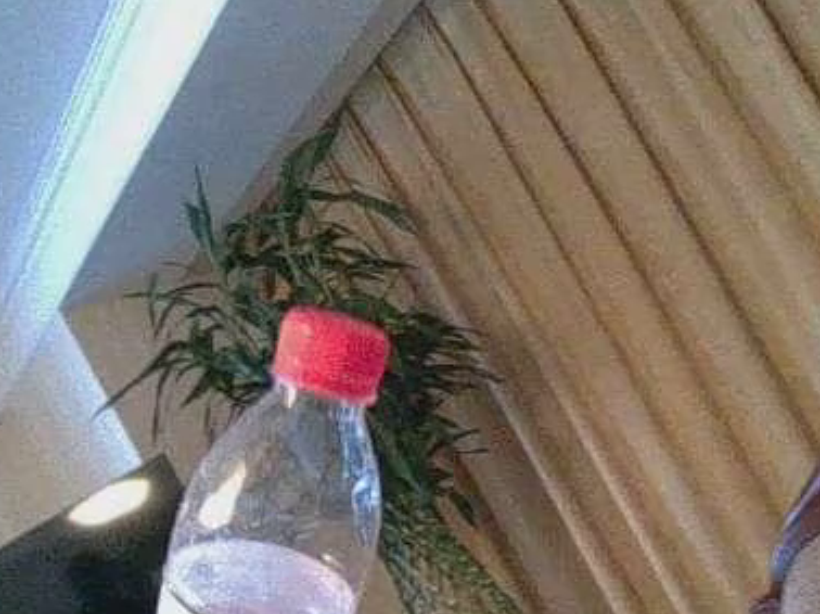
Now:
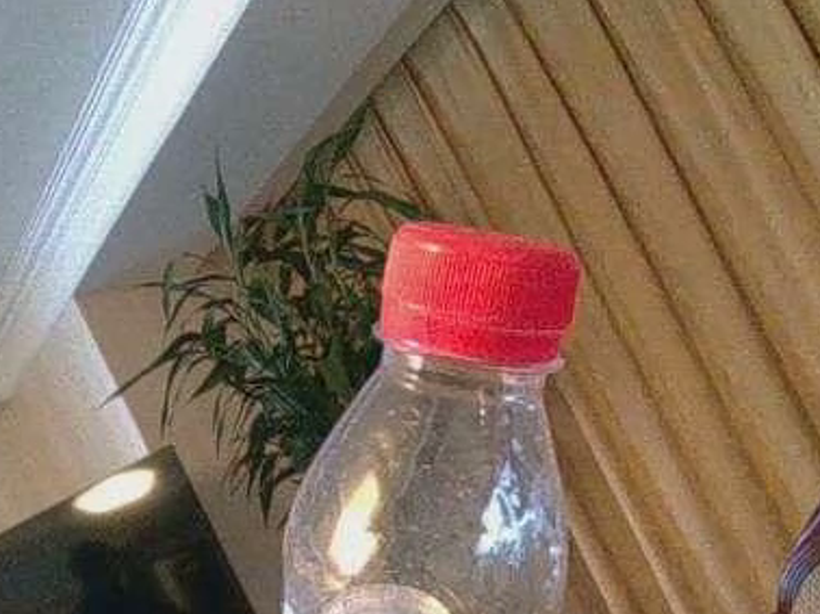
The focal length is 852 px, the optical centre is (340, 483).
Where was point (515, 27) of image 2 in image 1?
[485, 24]
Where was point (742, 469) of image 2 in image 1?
[731, 452]
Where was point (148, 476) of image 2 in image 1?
[142, 485]
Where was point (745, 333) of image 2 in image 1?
[726, 317]
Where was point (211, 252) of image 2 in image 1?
[194, 260]
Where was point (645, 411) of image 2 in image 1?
[632, 399]
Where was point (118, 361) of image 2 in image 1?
[107, 372]
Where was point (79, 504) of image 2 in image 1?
[74, 516]
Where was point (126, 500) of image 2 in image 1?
[122, 510]
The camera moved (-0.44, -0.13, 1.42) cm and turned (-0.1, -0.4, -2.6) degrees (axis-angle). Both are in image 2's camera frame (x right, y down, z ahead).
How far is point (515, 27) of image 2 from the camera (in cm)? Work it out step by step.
Same point in image 1: (485, 24)
Lens distortion: small
Corrected for the turn = (485, 24) rotated by (0.1, 0.4, 2.6) degrees = (512, 29)
Shift in x = 512 - 515 = -3 px, too small to triangulate
Depth: about 222.0 cm
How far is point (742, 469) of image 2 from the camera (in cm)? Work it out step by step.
Same point in image 1: (731, 452)
Lens distortion: small
Corrected for the turn = (731, 452) rotated by (0.1, 0.4, 2.6) degrees = (739, 468)
Shift in x = 739 - 742 = -3 px, too small to triangulate
Depth: about 216.9 cm
